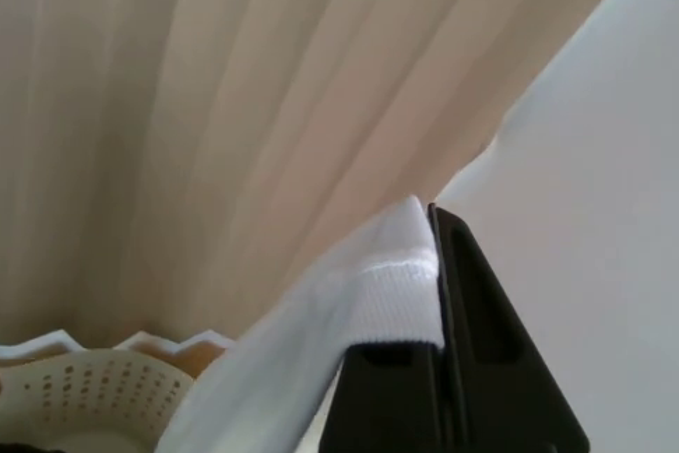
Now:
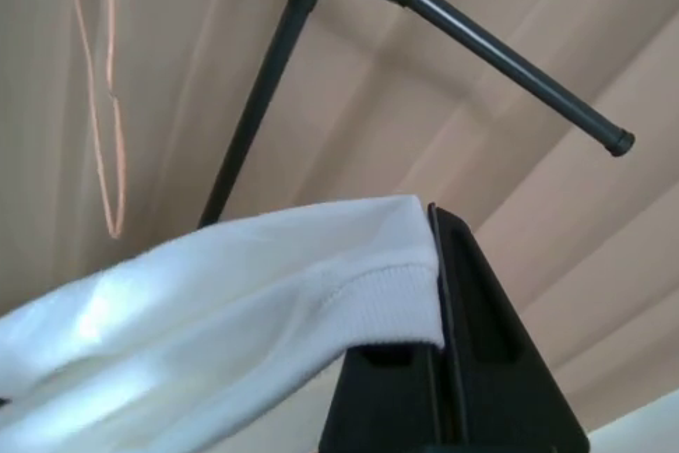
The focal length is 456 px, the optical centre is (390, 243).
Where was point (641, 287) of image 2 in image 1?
[384, 74]
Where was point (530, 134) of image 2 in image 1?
out of view
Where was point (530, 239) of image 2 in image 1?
[240, 33]
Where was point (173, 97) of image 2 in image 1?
out of view
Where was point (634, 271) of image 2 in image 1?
[370, 56]
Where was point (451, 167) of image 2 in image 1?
out of view
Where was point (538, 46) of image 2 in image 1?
out of view
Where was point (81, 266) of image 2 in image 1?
out of view
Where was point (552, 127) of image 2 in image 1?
out of view
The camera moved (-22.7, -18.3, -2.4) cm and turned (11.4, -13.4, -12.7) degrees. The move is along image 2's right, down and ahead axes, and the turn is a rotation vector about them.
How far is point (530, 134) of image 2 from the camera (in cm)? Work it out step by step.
In image 1: out of view, so can't triangulate
Depth ≈ 62.7 cm
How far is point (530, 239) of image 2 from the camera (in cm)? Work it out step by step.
In image 1: (240, 33)
Lens distortion: small
Corrected for the turn = (240, 33) rotated by (-11.4, 13.4, 12.7) degrees = (392, 127)
Disparity in x = 392 - 530 = -138 px
Pixels from centre = 392 - 390 = 2 px
Depth = (focal length × move right - pixels from centre × move ahead) / disparity = (456 × (-22.7) - 2 × (-2.4)) / (-138) = (-10351.2 - (-4.8)) / (-138) = -10346.4 / (-138) = 75.0 cm
